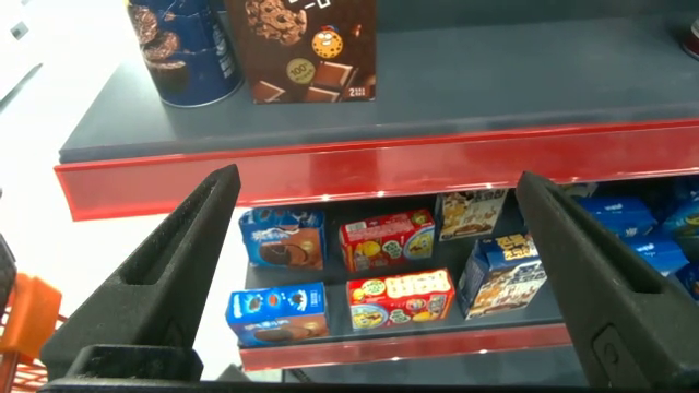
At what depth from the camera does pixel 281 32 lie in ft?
0.723

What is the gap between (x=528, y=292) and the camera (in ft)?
1.630

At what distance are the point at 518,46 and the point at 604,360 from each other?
11.23 inches

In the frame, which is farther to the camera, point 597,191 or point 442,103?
point 597,191

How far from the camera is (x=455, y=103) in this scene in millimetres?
249

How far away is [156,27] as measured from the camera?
0.724 feet

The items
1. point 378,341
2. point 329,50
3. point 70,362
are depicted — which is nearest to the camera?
point 70,362

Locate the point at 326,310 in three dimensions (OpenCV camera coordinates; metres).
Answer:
(-0.031, 0.147, 0.479)

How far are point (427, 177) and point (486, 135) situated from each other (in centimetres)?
4.7

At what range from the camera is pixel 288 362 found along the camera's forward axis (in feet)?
1.767

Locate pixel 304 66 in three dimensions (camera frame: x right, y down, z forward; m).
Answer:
(-0.030, -0.090, 0.237)

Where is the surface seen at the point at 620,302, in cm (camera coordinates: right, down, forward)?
(5.9, 2.2, 7.7)

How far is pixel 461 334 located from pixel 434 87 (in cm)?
39.8

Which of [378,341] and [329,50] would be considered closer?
[329,50]

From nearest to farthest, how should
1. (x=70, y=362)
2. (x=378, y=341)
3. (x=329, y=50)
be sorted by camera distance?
(x=70, y=362), (x=329, y=50), (x=378, y=341)

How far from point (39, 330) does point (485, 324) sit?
20.49 inches

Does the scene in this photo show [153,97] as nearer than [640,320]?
No

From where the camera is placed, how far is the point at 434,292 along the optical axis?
18.82 inches

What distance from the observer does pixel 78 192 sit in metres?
0.239

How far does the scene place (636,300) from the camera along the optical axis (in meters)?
0.076

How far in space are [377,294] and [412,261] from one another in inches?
5.10

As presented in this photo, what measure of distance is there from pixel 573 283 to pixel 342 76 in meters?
0.193

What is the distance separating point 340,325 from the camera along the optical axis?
1.734 feet
